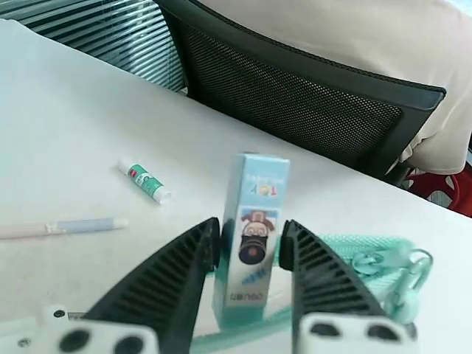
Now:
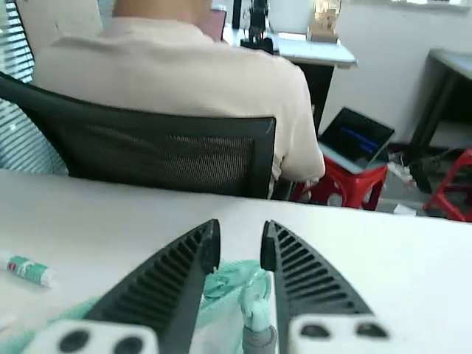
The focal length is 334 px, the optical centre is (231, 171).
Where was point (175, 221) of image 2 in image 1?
hidden
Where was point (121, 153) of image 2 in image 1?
[245, 87]
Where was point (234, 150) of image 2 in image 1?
[373, 117]
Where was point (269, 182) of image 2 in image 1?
[393, 163]
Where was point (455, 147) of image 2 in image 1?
out of view
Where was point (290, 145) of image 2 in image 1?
[440, 127]
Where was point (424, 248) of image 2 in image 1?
out of view
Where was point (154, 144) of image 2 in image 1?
[284, 87]
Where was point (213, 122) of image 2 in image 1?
[366, 78]
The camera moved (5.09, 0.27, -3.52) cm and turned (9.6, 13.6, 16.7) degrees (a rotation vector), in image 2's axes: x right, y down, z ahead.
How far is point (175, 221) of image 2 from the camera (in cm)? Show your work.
Match in image 1: hidden, so can't triangulate
Depth ≈ 48.6 cm
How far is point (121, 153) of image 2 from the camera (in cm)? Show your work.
Match in image 1: (245, 87)
Lens distortion: small
With the camera's turn undone = (245, 87) rotated by (-9.6, -13.6, -16.7) degrees = (150, 154)
Disparity in x = 150 − 121 = 29 px
Pixels from centre = 150 − 231 = -81 px
Depth = (focal length × move right − pixels from centre × move ahead) / disparity = (334 × 5.09 − (-81) × (-3.52)) / 29 = (1700.06 − 285.12) / 29 = 1414.94 / 29 = 48.8 cm
